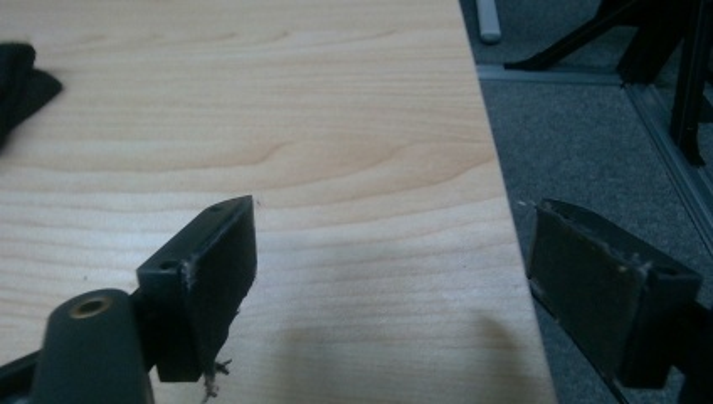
1. i need the depth for the surface at [89, 211]
(A) 15 cm
(B) 8 cm
(C) 28 cm
A
2. Looking at this photo, what's the depth of the surface at [508, 74]?
(A) 73 cm
(B) 46 cm
(C) 117 cm
C
3. Quick sanity check: the surface at [505, 135] more than 200 cm out from the camera?
(A) Yes
(B) No
B
4. When you look at this picture and think about how far things are from the camera, which would you say is nearer, the surface at [574, 68] or the surface at [128, 22]?
(A) the surface at [128, 22]
(B) the surface at [574, 68]
A
5. So how far away from us is the surface at [419, 69] in this picture?
(A) 14 cm
(B) 20 cm
(C) 28 cm
B
6. Tell me how far it is between the surface at [505, 135] and the surface at [353, 196].
(A) 180 cm
(B) 28 cm
(C) 53 cm
(D) 97 cm
D
